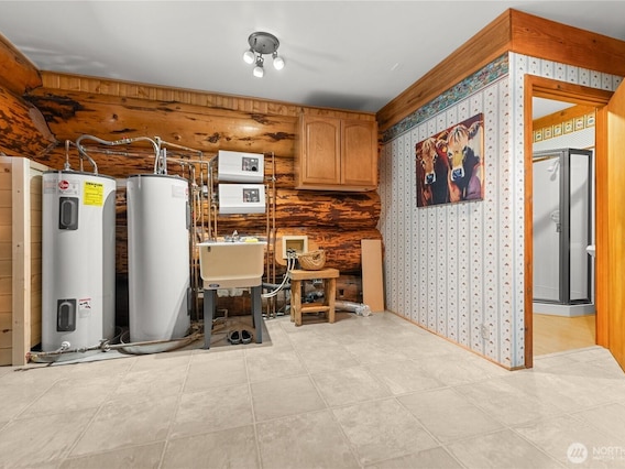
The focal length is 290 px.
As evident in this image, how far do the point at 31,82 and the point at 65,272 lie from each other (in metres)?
1.86

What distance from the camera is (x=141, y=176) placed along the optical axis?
104 inches

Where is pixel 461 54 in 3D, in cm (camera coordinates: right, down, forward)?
(129, -155, 250)

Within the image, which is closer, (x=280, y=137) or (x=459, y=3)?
(x=459, y=3)

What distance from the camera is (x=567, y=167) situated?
149 inches

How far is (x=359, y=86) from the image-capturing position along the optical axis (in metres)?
3.24

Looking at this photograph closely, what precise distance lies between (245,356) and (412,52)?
3014mm

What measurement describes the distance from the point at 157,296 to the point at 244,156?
1.78m

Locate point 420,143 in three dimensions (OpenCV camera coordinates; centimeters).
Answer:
(116, -97, 309)

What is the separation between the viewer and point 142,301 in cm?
264

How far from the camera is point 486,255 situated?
2.34m

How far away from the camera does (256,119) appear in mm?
3512

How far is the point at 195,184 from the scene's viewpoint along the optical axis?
3.32 m

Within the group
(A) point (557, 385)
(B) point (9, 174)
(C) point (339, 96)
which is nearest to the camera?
(A) point (557, 385)

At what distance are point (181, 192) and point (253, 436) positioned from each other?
215 cm

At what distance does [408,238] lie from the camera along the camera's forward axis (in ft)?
11.2

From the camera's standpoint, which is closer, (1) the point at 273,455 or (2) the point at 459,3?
(1) the point at 273,455

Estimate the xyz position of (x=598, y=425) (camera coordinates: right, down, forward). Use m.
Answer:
(1.46, 0.97, 1.47)

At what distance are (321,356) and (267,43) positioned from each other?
8.60 ft

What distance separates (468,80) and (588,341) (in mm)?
2617

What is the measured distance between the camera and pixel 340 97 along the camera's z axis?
138 inches

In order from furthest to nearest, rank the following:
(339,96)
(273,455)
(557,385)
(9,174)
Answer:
(339,96) > (9,174) > (557,385) > (273,455)

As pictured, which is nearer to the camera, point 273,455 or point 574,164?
point 273,455
